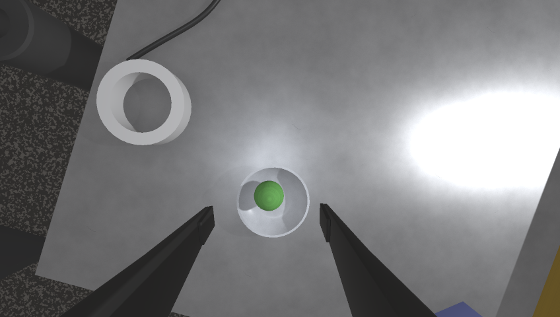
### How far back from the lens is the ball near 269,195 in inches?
10.1 inches

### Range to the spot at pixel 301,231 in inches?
12.0 inches

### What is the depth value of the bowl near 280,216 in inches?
11.7 inches

